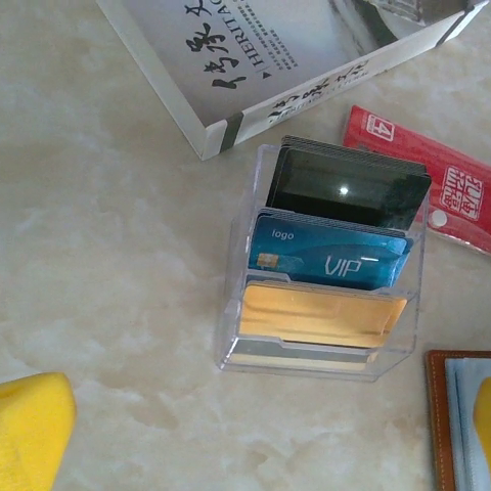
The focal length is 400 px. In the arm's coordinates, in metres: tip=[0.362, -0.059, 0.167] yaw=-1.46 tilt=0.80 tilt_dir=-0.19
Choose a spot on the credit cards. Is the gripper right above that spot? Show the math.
Credit cards: at (327, 261)
Going straight down, the gripper lands at: (198, 381)
Error right in the picture ≈ 0.063 m
Error up in the picture ≈ 0.065 m
Picture right, in the arm's axes = (cos(yaw), sin(yaw)) = (cos(-1.46), sin(-1.46)) = (0.111, -0.994)
Picture up, in the arm's axes = (-sin(yaw), cos(yaw)) = (0.994, 0.111)
Move = error right · picture right + error up · picture up = 0.063 · (0.111, -0.994) + 0.065 · (0.994, 0.111) = (0.072, -0.055) m
New position = tip + move = (0.362, -0.059) + (0.072, -0.055) = (0.434, -0.114) m
Length of the move = √(0.072² + (-0.055)²) = 0.091 m
Lined up (within 0.02 m)? 0.091 ≥ 0.02, so no
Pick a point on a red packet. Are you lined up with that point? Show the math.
Red packet: at (452, 194)
Going straight down, the gripper lands at: (198, 381)
Error right in the picture ≈ 0.182 m
Error up in the picture ≈ 0.135 m
Picture right, in the arm's axes = (cos(yaw), sin(yaw)) = (cos(-1.46), sin(-1.46)) = (0.111, -0.994)
Picture up, in the arm's axes = (-sin(yaw), cos(yaw)) = (0.994, 0.111)
Move = error right · picture right + error up · picture up = 0.182 · (0.111, -0.994) + 0.135 · (0.994, 0.111) = (0.154, -0.166) m
New position = tip + move = (0.362, -0.059) + (0.154, -0.166) = (0.516, -0.225) m
Length of the move = √(0.154² + (-0.166)²) = 0.226 m
Lined up (within 0.02 m)? 0.226 ≥ 0.02, so no
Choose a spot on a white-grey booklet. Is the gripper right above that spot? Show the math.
White-grey booklet: at (286, 51)
Going straight down, the gripper lands at: (198, 381)
Error right in the picture ≈ 0.040 m
Error up in the picture ≈ 0.206 m
Picture right, in the arm's axes = (cos(yaw), sin(yaw)) = (cos(-1.46), sin(-1.46)) = (0.111, -0.994)
Picture up, in the arm's axes = (-sin(yaw), cos(yaw)) = (0.994, 0.111)
Move = error right · picture right + error up · picture up = 0.040 · (0.111, -0.994) + 0.206 · (0.994, 0.111) = (0.209, -0.017) m
New position = tip + move = (0.362, -0.059) + (0.209, -0.017) = (0.571, -0.076) m
Length of the move = √(0.209² + (-0.017)²) = 0.210 m
Lined up (within 0.02 m)? 0.210 ≥ 0.02, so no
